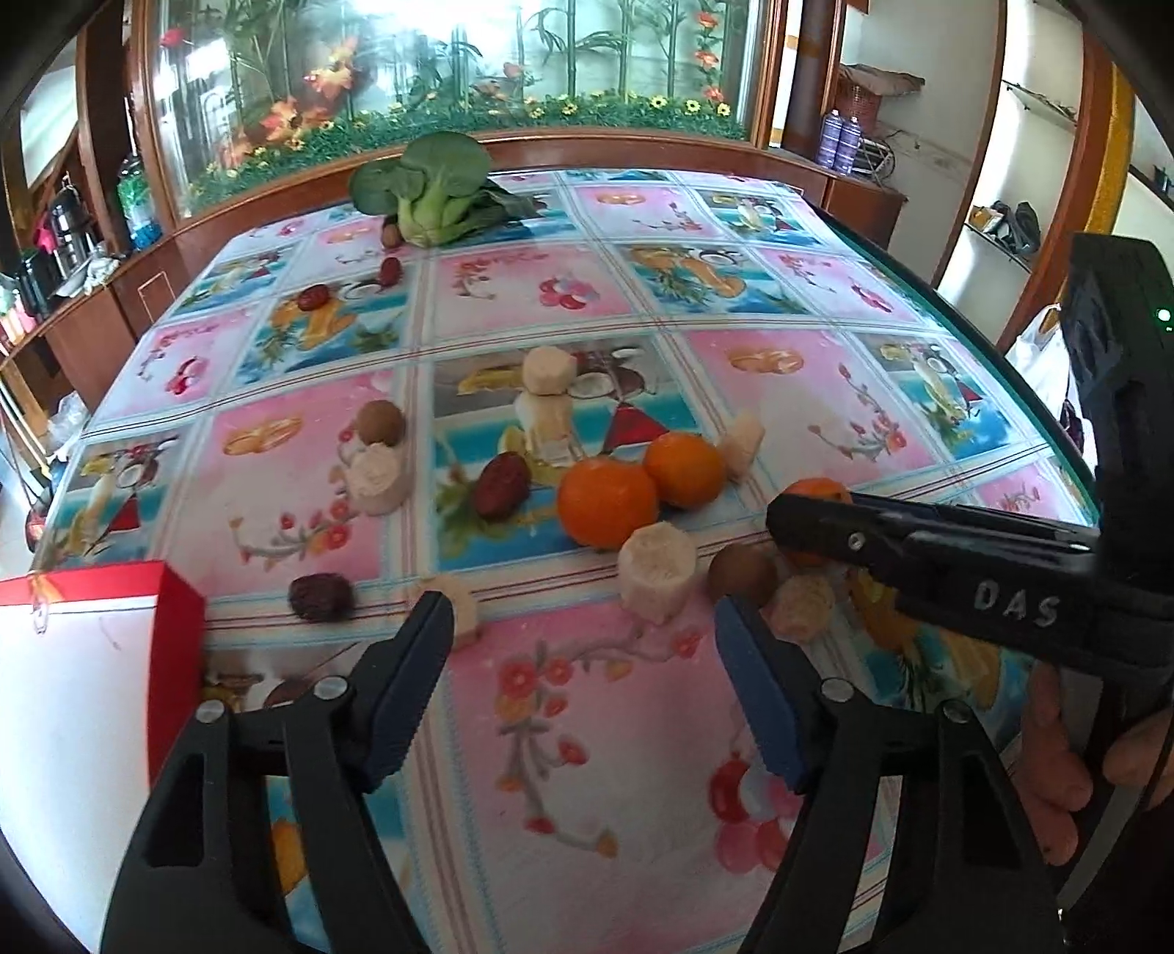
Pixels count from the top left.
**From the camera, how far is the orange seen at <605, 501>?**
5.8 inches

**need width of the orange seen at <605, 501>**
1.4 inches

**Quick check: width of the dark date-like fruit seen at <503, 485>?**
1.1 inches

